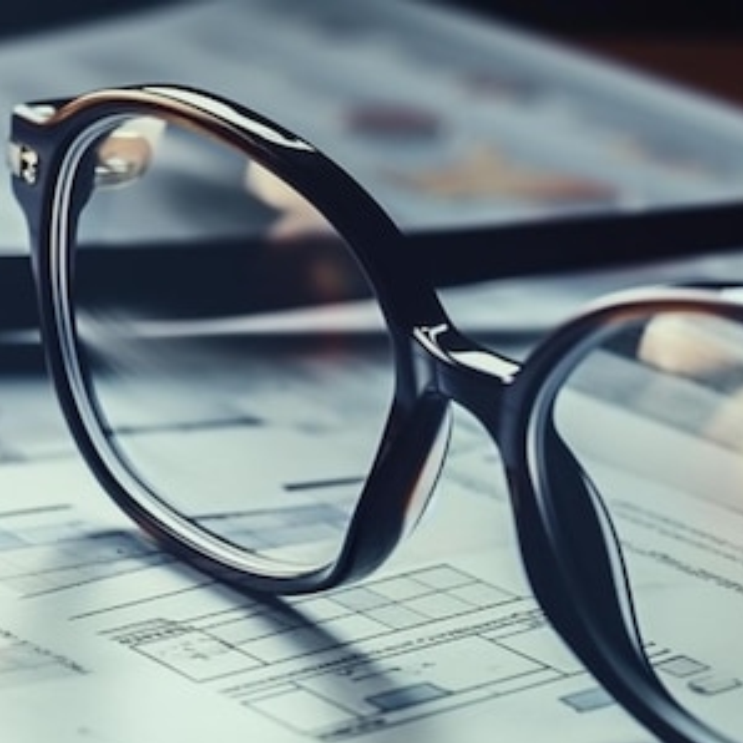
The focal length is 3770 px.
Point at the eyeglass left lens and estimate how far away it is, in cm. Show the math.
Pixel: (220, 345)
Edge pixels: (135, 120), (310, 569)
Span in the image = √((310 - 135)² + (569 - 120)²) = 482 px
Actual span ≈ 5.5 cm
Distance = focal length × actual span / span in the image = 3770 × 5.5 / 482 = 43.0 cm
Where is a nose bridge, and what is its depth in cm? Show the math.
Pixel: (467, 372)
Edge pixels: (425, 325), (502, 412)
Span in the image = √((502 - 425)² + (412 - 325)²) = 116 px
Actual span ≈ 1.1 cm
Distance = focal length × actual span / span in the image = 3770 × 1.1 / 116 = 35.8 cm
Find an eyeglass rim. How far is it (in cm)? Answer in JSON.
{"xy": [602, 589], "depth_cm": 35.4}
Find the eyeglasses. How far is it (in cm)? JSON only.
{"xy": [609, 447], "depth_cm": 40.5}
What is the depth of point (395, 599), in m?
0.373
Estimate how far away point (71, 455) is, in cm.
41.5
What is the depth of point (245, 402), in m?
0.434
